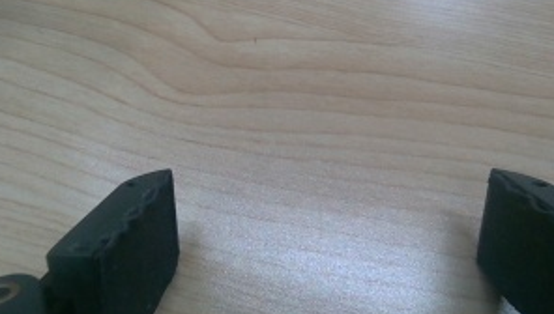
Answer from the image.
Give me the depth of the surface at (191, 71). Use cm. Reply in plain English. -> The distance between the lens and the surface at (191, 71) is 13.8 centimeters.
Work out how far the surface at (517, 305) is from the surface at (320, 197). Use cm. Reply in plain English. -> Measured point to point, the surface at (517, 305) and the surface at (320, 197) are 5.4 centimeters apart.
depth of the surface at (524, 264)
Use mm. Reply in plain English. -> From the viewpoint of this photo, the surface at (524, 264) is 74 millimeters away.
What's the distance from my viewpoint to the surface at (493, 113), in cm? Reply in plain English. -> The depth of the surface at (493, 113) is 12.6 centimeters.
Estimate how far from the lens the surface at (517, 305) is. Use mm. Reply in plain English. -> The surface at (517, 305) appears at a camera distance of 76 millimeters.
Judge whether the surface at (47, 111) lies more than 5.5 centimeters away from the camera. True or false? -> True
